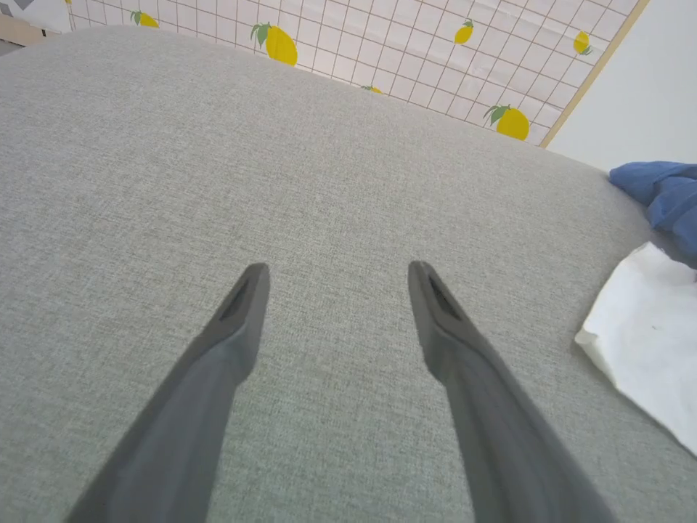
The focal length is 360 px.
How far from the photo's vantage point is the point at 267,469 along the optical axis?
12.6 cm

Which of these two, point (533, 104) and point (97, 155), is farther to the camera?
point (533, 104)

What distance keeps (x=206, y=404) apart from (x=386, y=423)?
9.4cm

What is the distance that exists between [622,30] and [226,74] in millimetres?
821

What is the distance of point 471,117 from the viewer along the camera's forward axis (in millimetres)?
857

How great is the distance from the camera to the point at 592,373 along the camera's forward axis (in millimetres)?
188

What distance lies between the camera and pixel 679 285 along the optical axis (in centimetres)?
24.8

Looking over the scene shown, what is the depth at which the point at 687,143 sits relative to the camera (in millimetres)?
997

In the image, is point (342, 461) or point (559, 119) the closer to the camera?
point (342, 461)

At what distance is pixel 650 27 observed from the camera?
822 mm

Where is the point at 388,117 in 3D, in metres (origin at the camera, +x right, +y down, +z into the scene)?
(0.037, -0.135, 0.330)

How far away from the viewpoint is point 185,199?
0.19 metres

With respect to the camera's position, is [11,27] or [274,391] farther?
[11,27]

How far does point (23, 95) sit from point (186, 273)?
20.2 centimetres

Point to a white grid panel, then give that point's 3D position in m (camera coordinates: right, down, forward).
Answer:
(413,51), at (0.144, -0.469, 0.779)

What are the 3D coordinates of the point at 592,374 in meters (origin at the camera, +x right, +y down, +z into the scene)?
(0.124, 0.057, 0.187)

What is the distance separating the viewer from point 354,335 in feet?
0.54

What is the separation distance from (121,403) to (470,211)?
0.23m
